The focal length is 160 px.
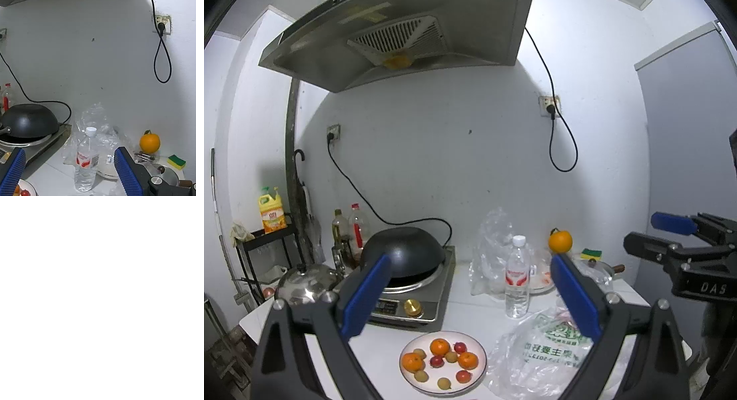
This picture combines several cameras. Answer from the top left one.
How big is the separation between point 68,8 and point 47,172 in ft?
2.672

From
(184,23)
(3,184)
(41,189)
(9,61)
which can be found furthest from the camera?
(9,61)

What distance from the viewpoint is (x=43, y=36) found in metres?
0.818

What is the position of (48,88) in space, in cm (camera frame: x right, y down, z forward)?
(-28.0, -5.3, 86.2)

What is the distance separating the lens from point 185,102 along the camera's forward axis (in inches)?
26.15

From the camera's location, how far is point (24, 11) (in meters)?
0.827

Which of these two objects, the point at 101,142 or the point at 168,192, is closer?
the point at 168,192

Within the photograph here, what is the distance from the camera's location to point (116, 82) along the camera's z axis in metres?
0.749

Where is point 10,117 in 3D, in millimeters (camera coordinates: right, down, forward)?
(-391, 87, 617)

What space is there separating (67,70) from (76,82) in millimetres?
80

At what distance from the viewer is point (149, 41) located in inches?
26.49

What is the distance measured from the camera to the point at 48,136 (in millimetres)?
654

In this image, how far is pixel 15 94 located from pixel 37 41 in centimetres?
35.1

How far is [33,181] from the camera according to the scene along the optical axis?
0.464 m

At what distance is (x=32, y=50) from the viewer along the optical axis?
852 mm

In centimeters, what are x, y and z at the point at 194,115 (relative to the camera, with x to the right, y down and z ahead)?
(48.1, 7.4, 65.6)

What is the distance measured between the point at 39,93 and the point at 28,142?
1.246 ft

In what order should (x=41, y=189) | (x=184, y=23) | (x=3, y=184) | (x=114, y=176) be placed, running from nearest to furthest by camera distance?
1. (x=3, y=184)
2. (x=41, y=189)
3. (x=114, y=176)
4. (x=184, y=23)

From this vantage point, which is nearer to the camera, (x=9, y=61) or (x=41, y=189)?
(x=41, y=189)

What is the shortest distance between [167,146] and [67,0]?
3.064 ft

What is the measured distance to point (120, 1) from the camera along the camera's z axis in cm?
67.3

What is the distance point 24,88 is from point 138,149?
2.506 feet

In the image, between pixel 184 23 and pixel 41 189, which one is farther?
pixel 184 23
